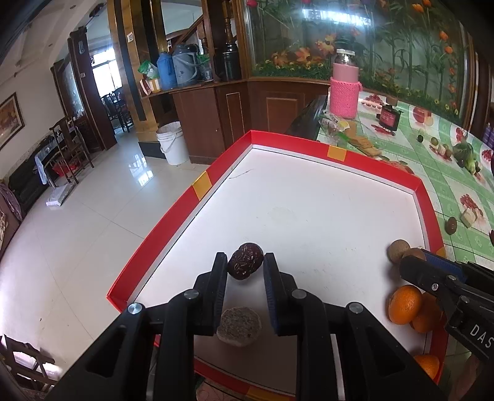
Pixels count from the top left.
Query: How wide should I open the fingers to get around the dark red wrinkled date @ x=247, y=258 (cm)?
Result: 1.9 cm.
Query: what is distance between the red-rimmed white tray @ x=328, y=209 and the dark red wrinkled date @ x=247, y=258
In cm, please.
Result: 10.8 cm.
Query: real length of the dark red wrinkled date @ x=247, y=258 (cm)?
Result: 2.7 cm.
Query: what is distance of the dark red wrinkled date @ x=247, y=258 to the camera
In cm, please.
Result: 11.8 cm.
